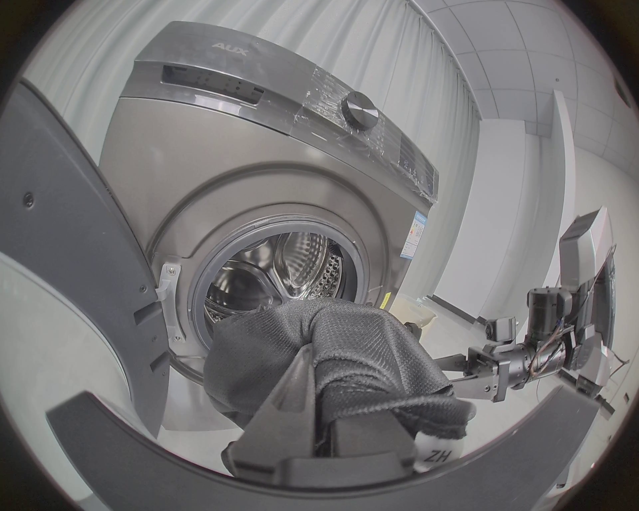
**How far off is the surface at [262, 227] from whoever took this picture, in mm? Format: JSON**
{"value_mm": 212}

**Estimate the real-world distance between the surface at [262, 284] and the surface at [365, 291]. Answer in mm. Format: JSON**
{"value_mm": 362}

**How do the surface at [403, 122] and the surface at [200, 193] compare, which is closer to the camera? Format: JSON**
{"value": "surface at [200, 193]"}

